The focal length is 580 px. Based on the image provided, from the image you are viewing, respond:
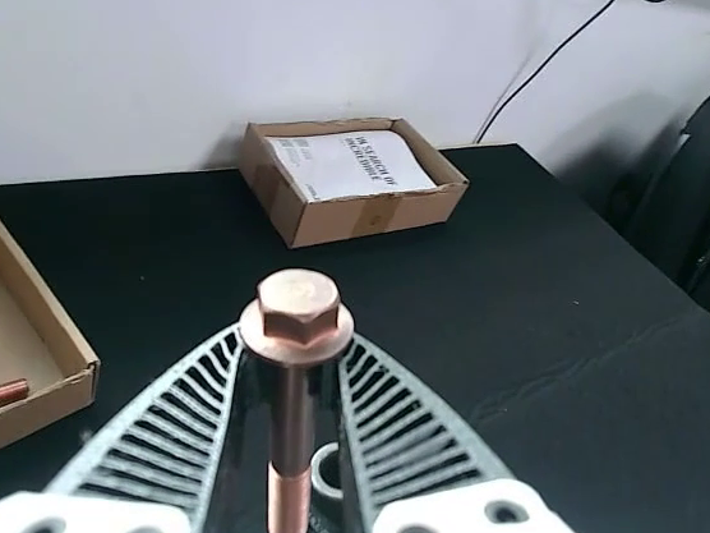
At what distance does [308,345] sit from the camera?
11.4cm

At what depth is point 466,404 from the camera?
408 millimetres

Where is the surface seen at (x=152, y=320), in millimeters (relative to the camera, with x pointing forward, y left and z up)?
(363, 127, -34)

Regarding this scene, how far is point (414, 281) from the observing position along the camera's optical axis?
465mm

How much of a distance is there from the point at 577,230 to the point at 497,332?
0.213m

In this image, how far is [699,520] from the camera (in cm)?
43.0

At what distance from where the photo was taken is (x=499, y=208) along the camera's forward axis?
58.2 centimetres

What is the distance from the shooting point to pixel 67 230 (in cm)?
37.9

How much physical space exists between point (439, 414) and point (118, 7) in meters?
0.421

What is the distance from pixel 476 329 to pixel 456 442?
379mm

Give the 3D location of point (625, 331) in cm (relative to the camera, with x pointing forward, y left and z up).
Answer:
(53.7, -24.5, -5.9)

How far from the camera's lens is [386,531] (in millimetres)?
74

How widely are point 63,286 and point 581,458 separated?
36.6cm

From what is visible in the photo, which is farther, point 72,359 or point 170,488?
point 72,359

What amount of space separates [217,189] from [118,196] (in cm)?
7.6

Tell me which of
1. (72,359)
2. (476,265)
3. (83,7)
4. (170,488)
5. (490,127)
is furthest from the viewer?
(490,127)

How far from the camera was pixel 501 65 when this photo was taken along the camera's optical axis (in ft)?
2.262

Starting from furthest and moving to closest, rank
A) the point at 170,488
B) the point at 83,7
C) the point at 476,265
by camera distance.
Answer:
the point at 476,265, the point at 83,7, the point at 170,488

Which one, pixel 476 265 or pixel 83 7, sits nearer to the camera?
pixel 83 7

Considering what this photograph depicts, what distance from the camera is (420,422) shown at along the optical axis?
0.310 ft

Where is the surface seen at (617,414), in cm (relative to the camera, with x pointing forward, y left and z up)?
(46.4, -20.5, -11.5)

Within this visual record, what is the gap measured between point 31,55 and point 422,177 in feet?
1.117

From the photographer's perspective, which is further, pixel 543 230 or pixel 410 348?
pixel 543 230
